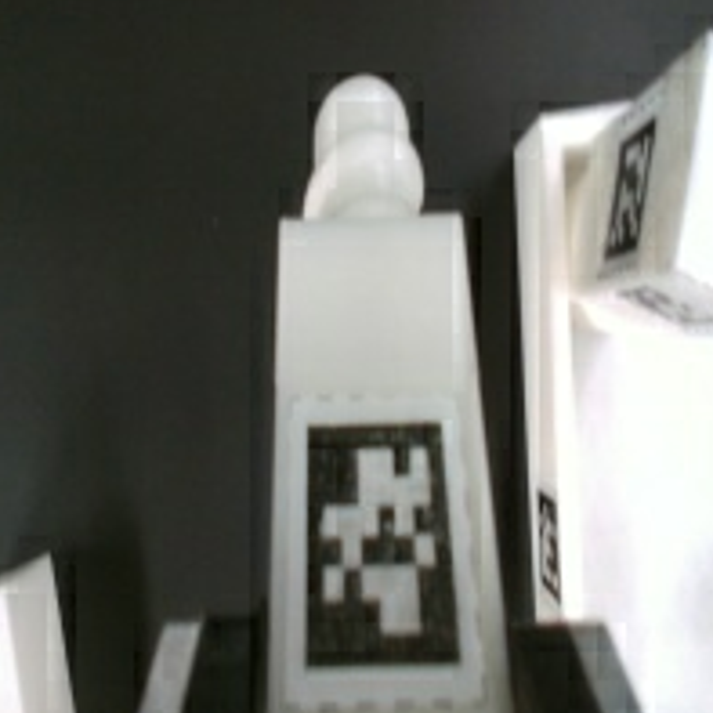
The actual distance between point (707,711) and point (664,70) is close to 13.4 cm.
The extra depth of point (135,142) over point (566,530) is 3.0 cm.
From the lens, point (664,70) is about 21.7 cm away.
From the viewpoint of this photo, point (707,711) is 21.4 cm away.
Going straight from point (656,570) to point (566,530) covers 5.1 cm.
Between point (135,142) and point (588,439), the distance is 18.2 cm.
